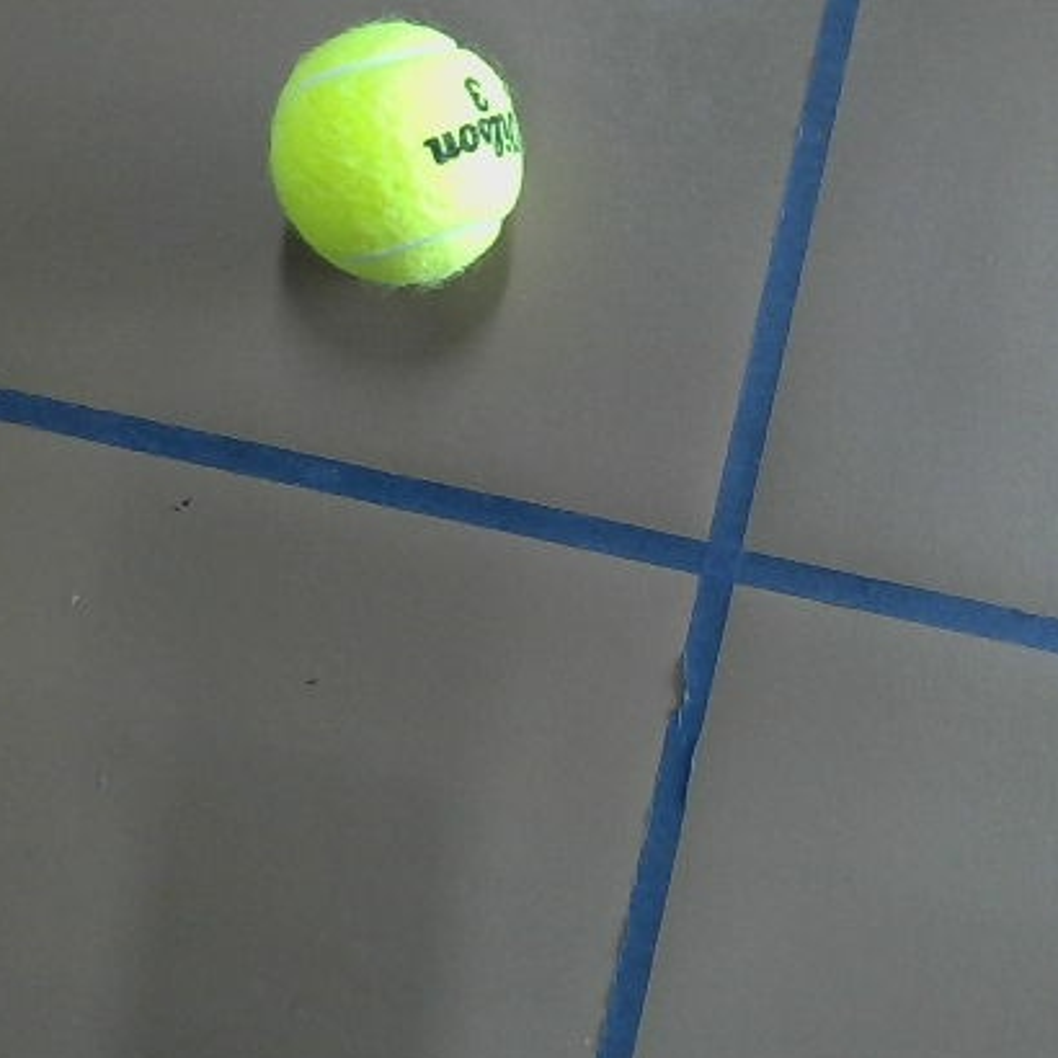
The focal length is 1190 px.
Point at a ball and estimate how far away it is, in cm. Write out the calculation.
Location: (396, 163)
Edge pixels: (283, 95), (511, 210)
Size in the image = sqrt((511 - 283)^2 + (210 - 95)^2) = 255 px
True size ≈ 6.5 cm
Distance = focal length * true size / size in the image = 1190 * 6.5 / 255 = 30.3 cm
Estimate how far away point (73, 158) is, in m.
0.363
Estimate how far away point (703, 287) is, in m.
0.357
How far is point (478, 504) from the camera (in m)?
0.354
